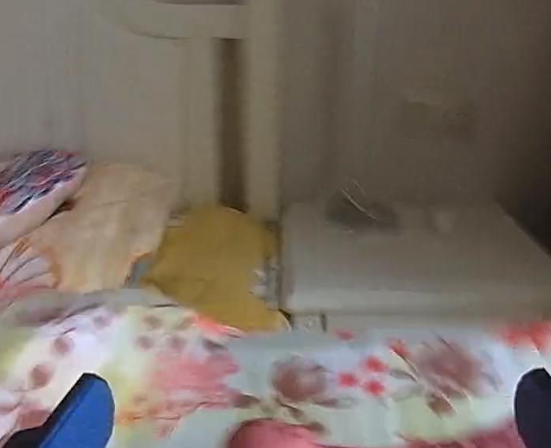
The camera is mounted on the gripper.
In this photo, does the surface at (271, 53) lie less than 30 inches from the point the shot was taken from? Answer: No.
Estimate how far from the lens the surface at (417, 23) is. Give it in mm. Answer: ~946 millimeters.
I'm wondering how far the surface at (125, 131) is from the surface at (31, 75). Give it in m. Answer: ~0.262 meters.
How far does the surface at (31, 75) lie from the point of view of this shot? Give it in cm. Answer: ~95.2 centimeters.
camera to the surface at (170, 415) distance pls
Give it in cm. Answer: ~32.7 centimeters.
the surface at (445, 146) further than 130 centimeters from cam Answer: No.
